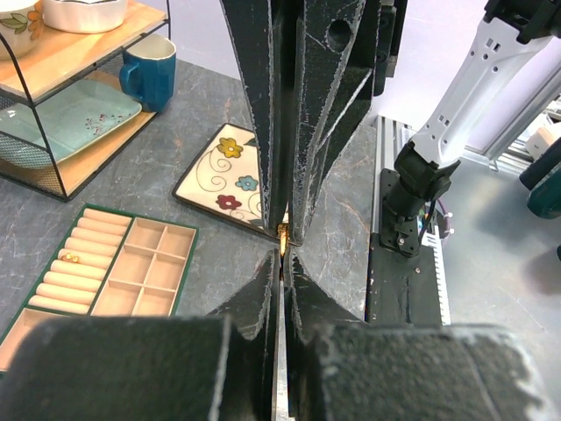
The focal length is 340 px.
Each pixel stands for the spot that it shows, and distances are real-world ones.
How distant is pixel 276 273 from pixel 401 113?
81.7 cm

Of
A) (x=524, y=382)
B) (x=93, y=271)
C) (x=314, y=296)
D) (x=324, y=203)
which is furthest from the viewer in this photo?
(x=324, y=203)

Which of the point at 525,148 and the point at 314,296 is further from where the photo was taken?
the point at 525,148

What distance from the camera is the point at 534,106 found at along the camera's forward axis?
73.0 cm

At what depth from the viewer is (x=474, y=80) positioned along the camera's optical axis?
0.408m

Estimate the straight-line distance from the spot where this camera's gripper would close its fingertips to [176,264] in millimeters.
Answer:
340

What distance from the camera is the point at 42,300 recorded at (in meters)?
0.372

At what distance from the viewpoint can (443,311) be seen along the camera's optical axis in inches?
20.29

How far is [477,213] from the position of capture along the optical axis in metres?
0.692

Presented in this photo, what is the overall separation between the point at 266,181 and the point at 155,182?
17.73 inches

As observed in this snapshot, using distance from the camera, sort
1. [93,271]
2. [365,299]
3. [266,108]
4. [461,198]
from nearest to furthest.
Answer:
[266,108] < [93,271] < [365,299] < [461,198]

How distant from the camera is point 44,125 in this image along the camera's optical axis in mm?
513

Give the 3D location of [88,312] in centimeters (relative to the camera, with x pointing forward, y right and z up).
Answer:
(37.5, -21.7, -11.1)

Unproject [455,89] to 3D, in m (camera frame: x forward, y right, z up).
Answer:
(0.433, 0.215, 0.155)

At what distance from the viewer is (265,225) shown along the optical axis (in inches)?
5.78

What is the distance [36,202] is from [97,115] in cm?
18.0

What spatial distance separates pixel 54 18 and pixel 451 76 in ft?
2.399

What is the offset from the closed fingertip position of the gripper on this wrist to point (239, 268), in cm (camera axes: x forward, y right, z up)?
(33.1, -6.2, -6.1)

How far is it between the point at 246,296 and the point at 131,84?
0.551 metres

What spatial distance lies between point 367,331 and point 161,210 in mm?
512

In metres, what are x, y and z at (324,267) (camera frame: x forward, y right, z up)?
(0.518, 0.059, -0.083)

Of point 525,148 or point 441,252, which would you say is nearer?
point 441,252

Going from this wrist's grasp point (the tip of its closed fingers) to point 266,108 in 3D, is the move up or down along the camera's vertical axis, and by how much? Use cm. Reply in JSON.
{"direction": "up", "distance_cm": 5.6}

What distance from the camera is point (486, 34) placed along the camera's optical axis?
1.244 ft

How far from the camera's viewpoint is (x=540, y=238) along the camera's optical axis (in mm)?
692

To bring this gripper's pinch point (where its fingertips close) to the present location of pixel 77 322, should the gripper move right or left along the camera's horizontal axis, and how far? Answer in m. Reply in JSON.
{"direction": "left", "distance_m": 0.019}

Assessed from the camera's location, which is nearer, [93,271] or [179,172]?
[93,271]
